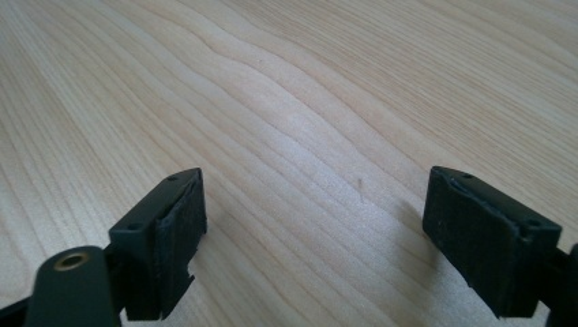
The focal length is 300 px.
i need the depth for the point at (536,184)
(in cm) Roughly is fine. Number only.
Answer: 11
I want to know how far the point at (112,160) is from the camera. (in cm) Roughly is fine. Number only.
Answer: 12
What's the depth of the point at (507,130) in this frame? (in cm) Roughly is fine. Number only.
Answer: 12
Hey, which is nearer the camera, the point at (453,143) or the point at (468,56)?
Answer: point at (453,143)
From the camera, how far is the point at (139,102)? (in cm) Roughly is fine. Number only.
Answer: 13
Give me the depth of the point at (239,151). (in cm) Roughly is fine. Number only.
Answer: 12
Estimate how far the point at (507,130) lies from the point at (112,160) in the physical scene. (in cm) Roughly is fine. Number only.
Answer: 16
